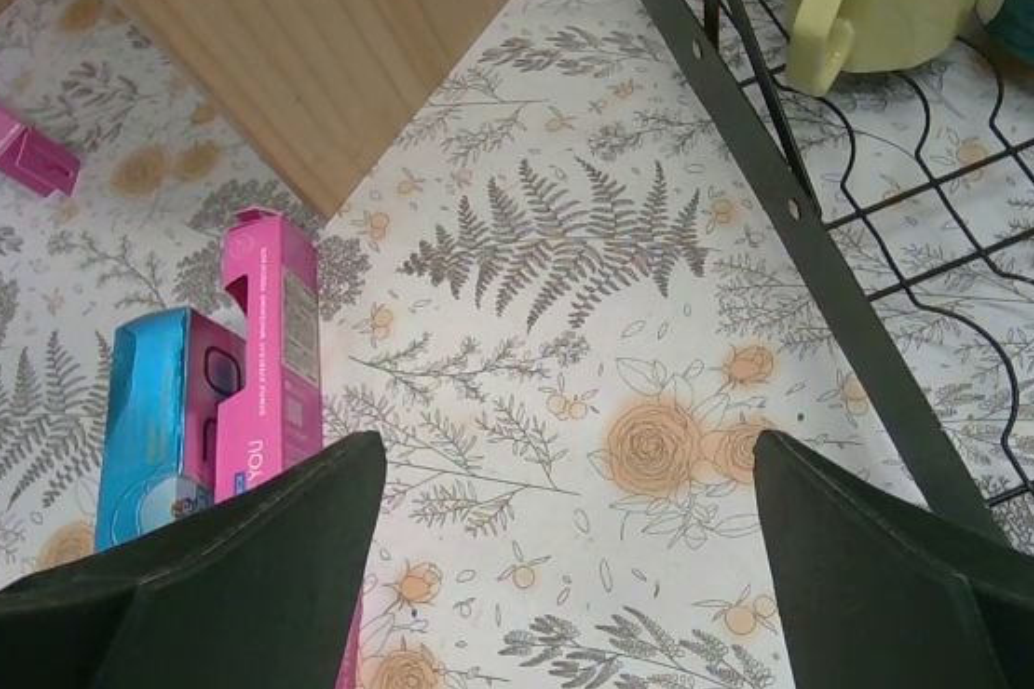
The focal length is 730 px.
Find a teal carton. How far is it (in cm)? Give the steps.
Location: (176, 360)
Edges: (107, 426), (214, 436)
Span in the image = √((214 - 107)² + (436 - 426)²) = 107 px
True span ≈ 4.7 cm
Distance from the camera = focal length × true span / span in the image = 730 × 4.7 / 107 = 32.1 cm
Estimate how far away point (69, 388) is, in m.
0.397
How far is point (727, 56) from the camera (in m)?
0.383
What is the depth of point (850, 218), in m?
0.308
